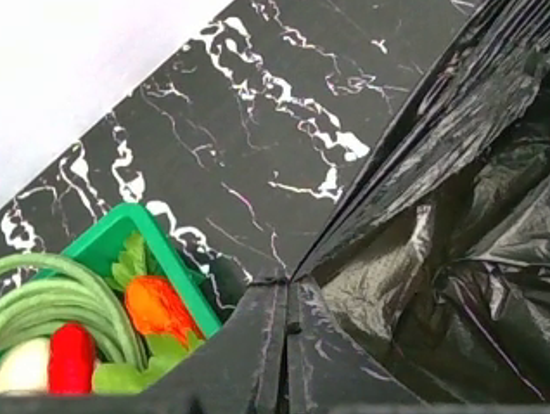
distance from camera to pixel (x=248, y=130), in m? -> 0.531
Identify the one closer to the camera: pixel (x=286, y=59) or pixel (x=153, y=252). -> pixel (x=153, y=252)
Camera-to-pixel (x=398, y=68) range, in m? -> 0.502
